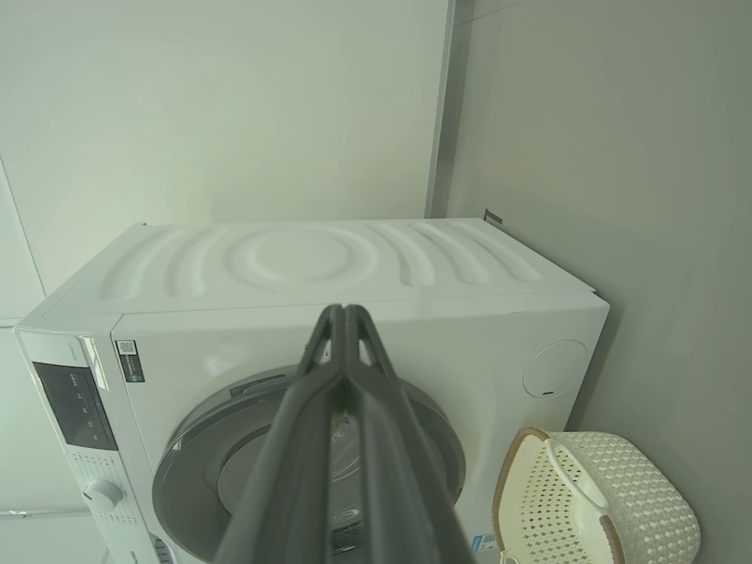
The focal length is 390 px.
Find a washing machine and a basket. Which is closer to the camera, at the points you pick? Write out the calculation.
Washing machine: at (162, 341), depth ~ 47.6 cm
Basket: at (566, 523), depth ~ 61.7 cm
Compare the depths: 47.6 < 61.7
Closer: washing machine
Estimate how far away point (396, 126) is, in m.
1.022
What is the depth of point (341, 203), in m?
1.080
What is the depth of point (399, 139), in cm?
103.7
